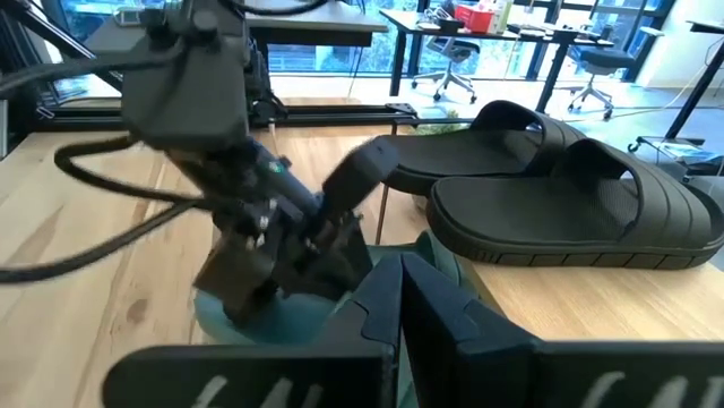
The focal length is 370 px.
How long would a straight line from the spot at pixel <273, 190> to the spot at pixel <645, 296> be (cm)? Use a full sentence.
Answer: The distance of the spot at pixel <273, 190> from the spot at pixel <645, 296> is about 27.2cm.
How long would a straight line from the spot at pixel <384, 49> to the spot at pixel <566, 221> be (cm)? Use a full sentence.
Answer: The distance of the spot at pixel <384, 49> from the spot at pixel <566, 221> is about 348.8cm.
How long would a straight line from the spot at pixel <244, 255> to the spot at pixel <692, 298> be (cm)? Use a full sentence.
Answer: The distance of the spot at pixel <244, 255> from the spot at pixel <692, 298> is about 31.6cm.
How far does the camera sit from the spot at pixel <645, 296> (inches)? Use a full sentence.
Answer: The estimated depth of the spot at pixel <645, 296> from the camera is 9.9in.
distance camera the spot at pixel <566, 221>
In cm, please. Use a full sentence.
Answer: From where the picture was taken, the spot at pixel <566, 221> is about 27.2cm away.
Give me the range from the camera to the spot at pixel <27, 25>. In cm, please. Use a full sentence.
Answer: Measured from the camera, the spot at pixel <27, 25> is 55.8cm away.
